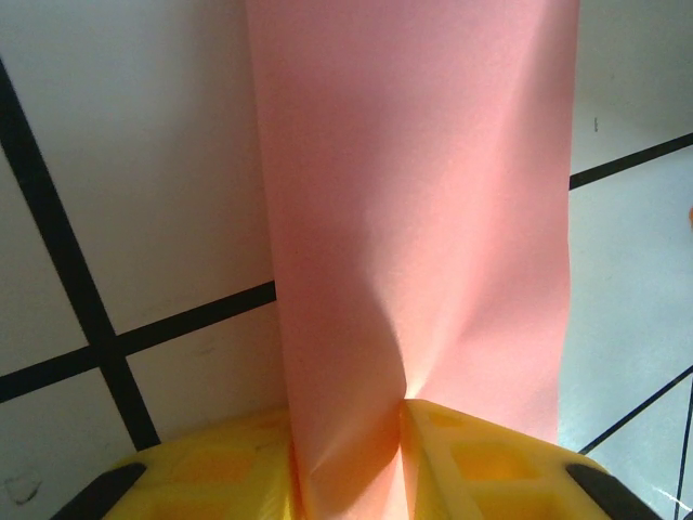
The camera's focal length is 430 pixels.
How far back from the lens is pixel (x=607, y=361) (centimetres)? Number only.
14.6

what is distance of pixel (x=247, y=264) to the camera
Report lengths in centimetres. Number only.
7.6

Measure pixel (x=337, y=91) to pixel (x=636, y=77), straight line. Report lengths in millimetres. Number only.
94

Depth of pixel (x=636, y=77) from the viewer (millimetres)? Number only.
117

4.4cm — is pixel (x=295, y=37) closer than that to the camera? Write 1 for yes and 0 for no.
0

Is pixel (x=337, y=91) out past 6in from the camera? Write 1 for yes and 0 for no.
0

